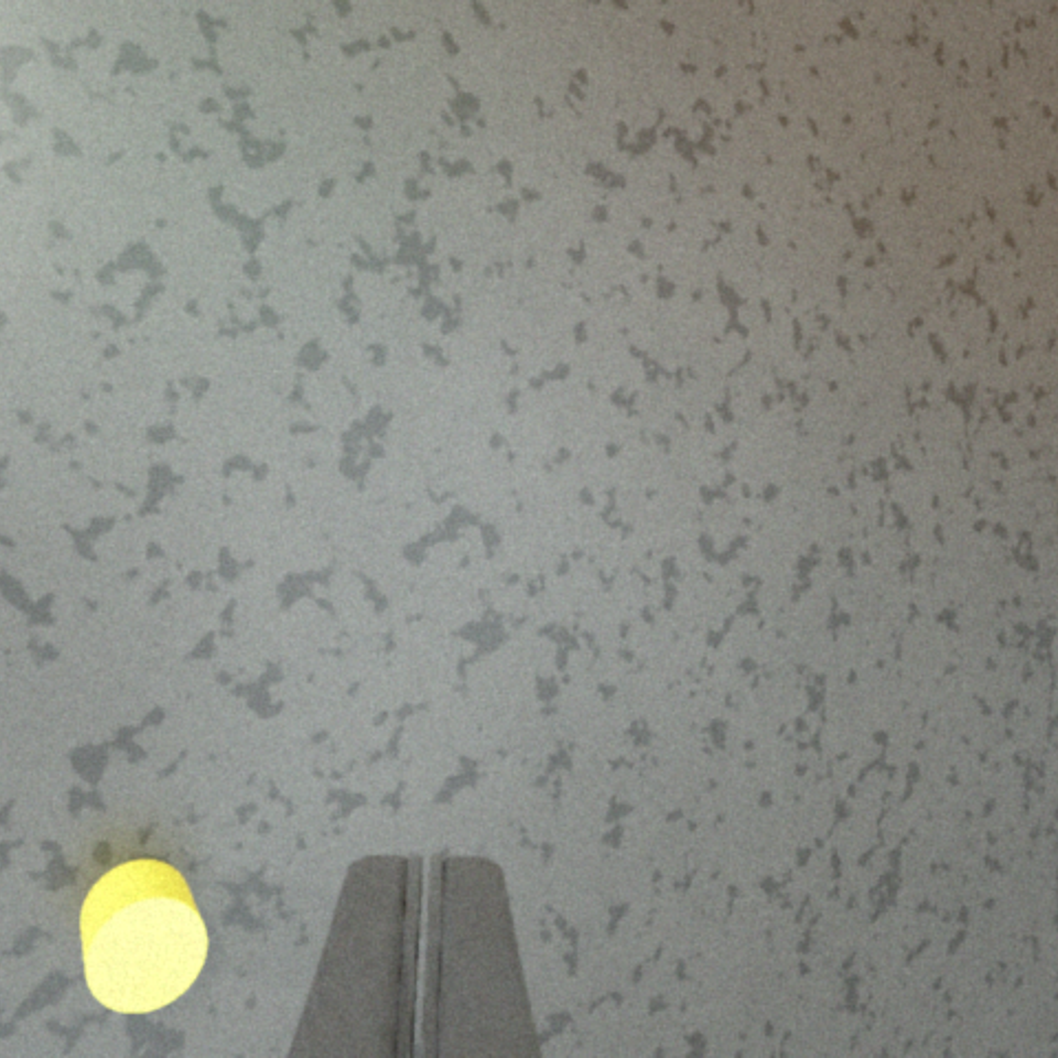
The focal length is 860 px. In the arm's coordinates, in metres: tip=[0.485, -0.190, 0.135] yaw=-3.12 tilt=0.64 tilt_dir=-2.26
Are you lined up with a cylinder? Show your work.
Cylinder: pixel (142, 937)
Going straight down, the gripper lands at: (195, 649)
Offset right in the picture: about -0.014 m
Offset up in the picture: about -0.058 m
Picture right, in the arm's axes = (cos(yaw), sin(yaw)) = (cos(-3.12), sin(-3.12)) = (-1.000, -0.022)
Picture up, in the arm's axes = (-sin(yaw), cos(yaw)) = (0.022, -1.000)
Move = offset right * picture right + offset up * picture up = -0.014 * (-1.000, -0.022) + (-0.058) * (0.022, -1.000) = (0.013, 0.058) m
New position = tip + move = (0.485, -0.190) + (0.013, 0.058) = (0.498, -0.132) m
Length of the move = sqrt(0.013^2 + 0.058^2) = 0.059 m
Lined up (within 0.02 m)? 0.059 >= 0.02, so no
